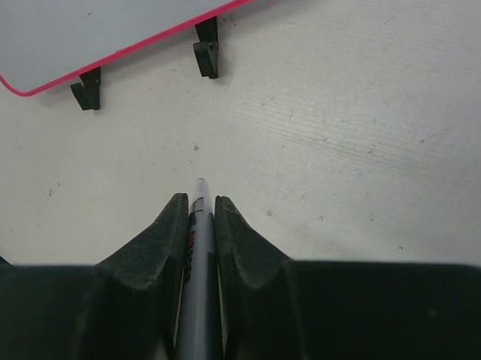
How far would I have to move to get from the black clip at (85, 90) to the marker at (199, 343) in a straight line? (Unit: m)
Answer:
0.359 m
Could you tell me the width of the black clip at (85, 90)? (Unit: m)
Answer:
0.030 m
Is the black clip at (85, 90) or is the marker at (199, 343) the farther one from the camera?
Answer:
the black clip
